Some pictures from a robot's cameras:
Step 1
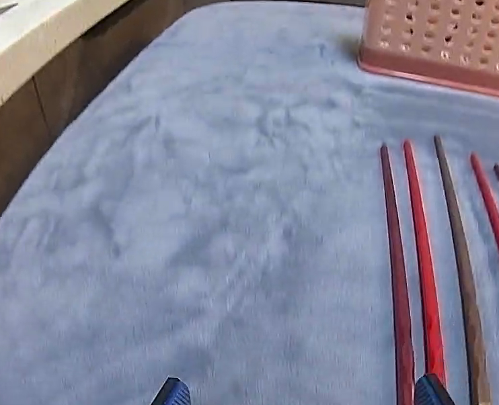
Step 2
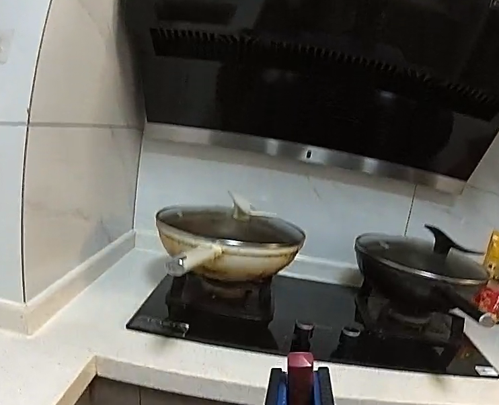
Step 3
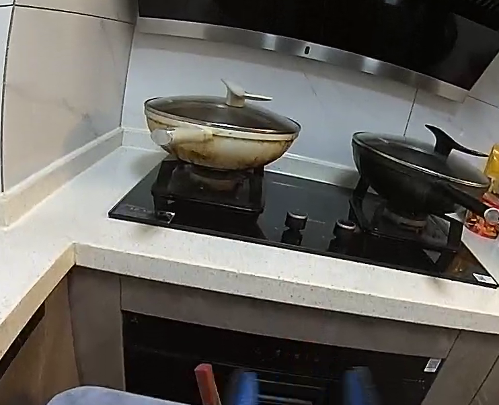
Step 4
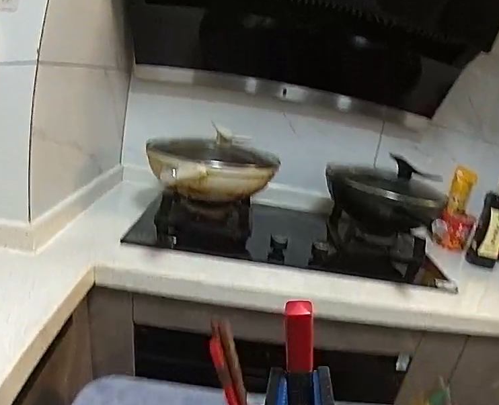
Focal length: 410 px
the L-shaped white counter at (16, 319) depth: 519 mm
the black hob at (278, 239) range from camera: 888 mm
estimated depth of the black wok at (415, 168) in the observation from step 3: 732 mm
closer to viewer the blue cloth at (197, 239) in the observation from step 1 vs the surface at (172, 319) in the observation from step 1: The surface at (172, 319) in the observation from step 1
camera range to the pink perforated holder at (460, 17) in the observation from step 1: 299 mm
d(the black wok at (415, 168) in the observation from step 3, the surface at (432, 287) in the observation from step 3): 226 mm
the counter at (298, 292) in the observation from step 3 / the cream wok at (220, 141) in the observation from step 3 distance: 292 mm
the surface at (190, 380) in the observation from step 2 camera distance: 608 mm
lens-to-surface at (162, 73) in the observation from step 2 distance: 974 mm
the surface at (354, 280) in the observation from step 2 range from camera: 1130 mm
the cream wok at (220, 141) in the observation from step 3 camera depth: 717 mm
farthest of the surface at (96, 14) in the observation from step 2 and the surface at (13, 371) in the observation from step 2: The surface at (96, 14) in the observation from step 2
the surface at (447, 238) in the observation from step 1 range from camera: 206 mm
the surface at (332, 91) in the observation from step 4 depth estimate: 1143 mm
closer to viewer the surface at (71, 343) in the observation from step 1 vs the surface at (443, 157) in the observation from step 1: The surface at (71, 343) in the observation from step 1
